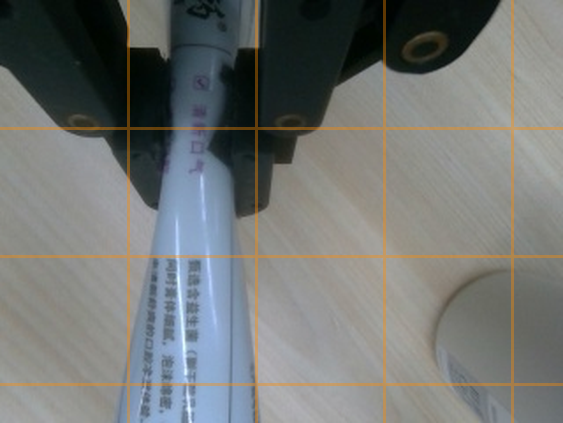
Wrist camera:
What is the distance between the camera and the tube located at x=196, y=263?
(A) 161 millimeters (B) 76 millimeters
(B) 76 millimeters
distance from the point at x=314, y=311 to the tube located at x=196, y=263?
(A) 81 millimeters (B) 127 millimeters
(B) 127 millimeters
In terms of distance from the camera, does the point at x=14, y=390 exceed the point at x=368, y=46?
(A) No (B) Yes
(B) Yes
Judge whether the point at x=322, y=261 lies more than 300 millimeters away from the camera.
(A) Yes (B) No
(B) No
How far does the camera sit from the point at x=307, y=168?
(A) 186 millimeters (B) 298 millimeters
(A) 186 millimeters
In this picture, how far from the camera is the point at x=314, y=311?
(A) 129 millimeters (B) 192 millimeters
(B) 192 millimeters
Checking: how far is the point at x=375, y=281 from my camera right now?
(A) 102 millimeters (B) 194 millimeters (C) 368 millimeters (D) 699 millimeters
(B) 194 millimeters
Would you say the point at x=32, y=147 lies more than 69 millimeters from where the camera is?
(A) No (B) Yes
(B) Yes
